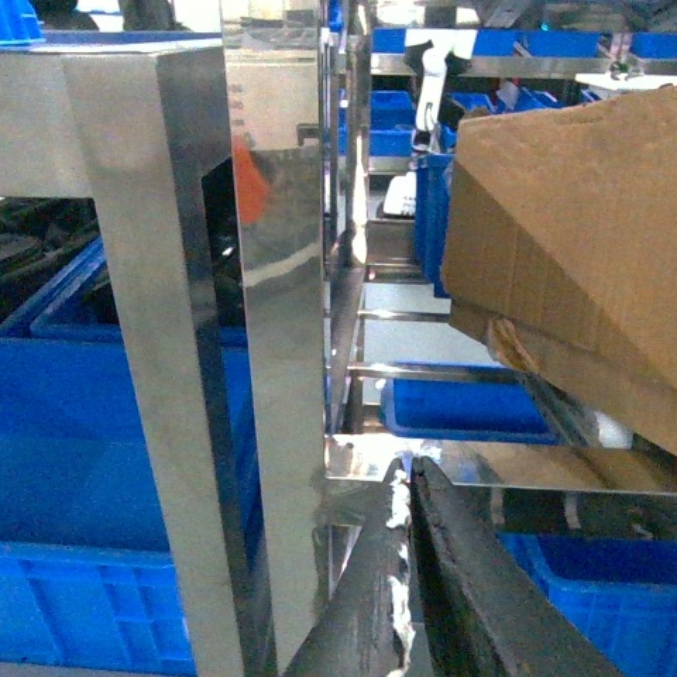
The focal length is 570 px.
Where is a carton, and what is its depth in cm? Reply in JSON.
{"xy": [628, 268], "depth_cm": 32.9}
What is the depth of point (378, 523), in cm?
7.9
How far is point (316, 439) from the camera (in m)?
0.308
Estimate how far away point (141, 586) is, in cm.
48.3
